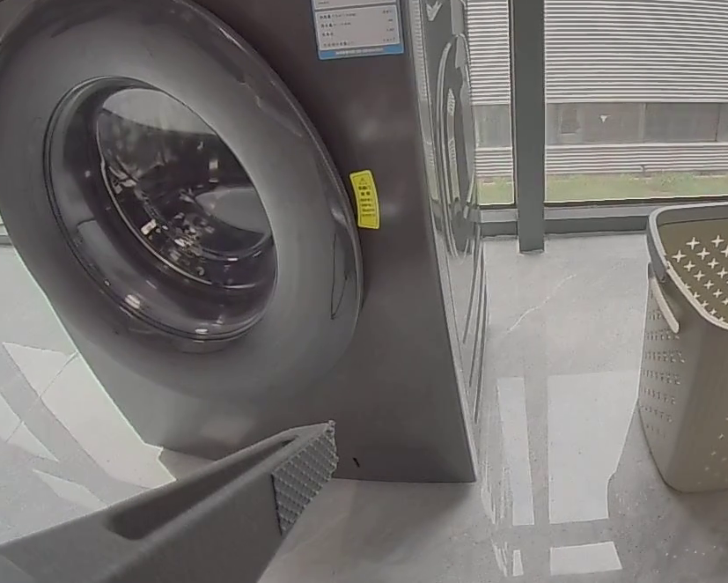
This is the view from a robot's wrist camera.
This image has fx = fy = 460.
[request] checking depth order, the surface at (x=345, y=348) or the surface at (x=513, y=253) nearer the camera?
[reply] the surface at (x=345, y=348)
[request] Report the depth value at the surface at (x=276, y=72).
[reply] approx. 34.9cm
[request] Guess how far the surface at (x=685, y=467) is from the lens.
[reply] approx. 50.0cm
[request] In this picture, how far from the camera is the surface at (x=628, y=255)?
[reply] approx. 98.0cm
